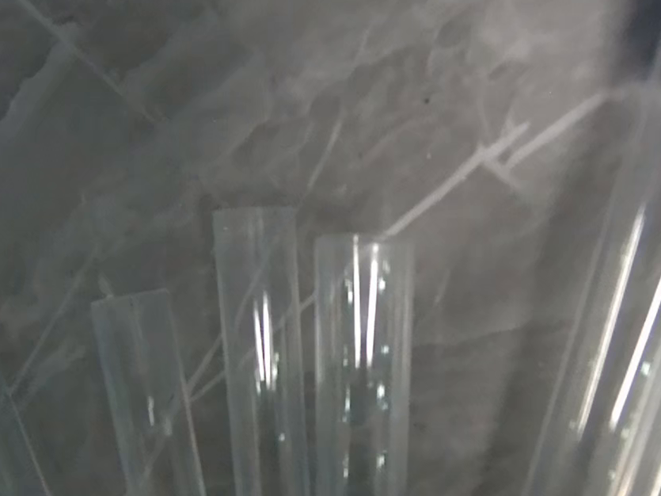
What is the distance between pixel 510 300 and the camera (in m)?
0.092

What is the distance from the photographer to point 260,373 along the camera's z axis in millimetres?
111

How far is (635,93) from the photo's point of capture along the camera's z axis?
0.084 m

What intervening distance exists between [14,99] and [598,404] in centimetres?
13.6

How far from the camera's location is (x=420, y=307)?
9.8cm

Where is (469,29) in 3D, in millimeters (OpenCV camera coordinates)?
(25, -35, 93)

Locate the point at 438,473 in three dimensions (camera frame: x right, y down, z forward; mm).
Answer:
(21, 41, 99)

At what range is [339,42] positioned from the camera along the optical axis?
10.2 cm

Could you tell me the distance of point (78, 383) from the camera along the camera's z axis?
0.127m

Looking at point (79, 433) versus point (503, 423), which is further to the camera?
point (79, 433)

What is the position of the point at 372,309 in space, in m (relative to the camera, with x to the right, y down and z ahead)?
(0.008, 0.011, 0.102)

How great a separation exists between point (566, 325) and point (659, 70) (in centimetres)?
4.2

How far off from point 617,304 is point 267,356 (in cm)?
6.7

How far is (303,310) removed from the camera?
0.107 meters

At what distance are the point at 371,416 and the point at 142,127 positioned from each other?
0.240 ft

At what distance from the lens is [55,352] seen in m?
0.129

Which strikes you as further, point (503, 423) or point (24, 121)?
point (24, 121)

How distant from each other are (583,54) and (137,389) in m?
0.109

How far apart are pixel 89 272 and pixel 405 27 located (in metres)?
0.084

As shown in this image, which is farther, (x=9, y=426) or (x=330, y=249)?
(x=9, y=426)

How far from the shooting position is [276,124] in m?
0.107
